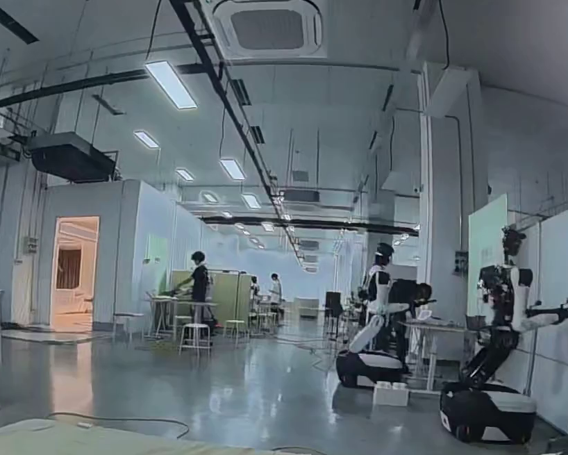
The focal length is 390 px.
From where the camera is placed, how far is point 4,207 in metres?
6.28

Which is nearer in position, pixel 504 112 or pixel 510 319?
pixel 510 319

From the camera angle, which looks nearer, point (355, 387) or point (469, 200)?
point (355, 387)

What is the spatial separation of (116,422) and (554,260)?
364.7cm

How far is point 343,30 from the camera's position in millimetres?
5601

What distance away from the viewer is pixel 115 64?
226.50 inches

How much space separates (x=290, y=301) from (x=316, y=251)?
1067 mm

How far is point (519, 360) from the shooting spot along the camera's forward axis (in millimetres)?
3270

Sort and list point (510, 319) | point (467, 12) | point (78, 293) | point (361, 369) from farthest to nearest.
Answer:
point (78, 293) → point (467, 12) → point (361, 369) → point (510, 319)

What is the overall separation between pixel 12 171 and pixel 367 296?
6.76m

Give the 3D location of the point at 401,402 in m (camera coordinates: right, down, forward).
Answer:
(1.083, 1.510, 3.168)

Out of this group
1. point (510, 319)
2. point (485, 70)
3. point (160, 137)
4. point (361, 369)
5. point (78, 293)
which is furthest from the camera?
point (160, 137)

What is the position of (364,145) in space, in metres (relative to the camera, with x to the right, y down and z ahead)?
(1.676, -1.769, 8.230)

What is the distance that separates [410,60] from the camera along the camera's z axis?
17.061ft

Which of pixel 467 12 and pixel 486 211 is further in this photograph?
pixel 467 12

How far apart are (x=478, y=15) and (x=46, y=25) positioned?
19.875ft

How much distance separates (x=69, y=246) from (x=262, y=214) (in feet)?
12.53

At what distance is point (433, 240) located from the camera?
5.84 metres

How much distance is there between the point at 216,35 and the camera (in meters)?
3.40

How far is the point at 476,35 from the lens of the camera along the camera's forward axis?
5055mm

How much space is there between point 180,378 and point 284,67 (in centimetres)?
537.6

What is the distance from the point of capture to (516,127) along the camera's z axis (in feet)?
21.63

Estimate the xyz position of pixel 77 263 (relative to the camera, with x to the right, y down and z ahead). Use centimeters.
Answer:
(-397.4, 54.2, 692.7)
